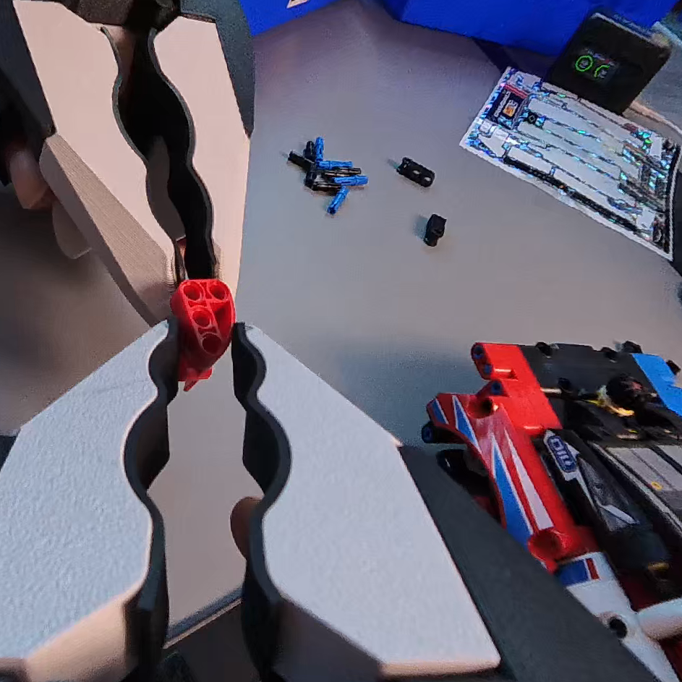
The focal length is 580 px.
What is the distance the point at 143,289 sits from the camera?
152mm

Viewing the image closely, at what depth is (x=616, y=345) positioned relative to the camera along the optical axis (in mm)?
360

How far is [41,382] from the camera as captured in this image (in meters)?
0.19

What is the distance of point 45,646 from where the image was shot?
56 mm

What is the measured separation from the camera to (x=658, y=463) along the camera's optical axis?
0.653 feet

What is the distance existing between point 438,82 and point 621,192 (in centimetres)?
16.2

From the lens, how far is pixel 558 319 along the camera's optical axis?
0.35 m

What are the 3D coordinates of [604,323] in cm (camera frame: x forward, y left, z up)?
(37.0, -13.9, 0.6)

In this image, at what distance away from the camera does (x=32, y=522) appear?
0.231ft

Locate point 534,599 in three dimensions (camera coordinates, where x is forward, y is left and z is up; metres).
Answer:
(0.075, -0.022, -0.032)

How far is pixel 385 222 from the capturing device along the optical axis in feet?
1.15

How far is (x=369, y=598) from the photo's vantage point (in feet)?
0.23

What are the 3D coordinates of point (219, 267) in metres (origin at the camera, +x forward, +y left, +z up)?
(0.162, 0.036, 0.020)
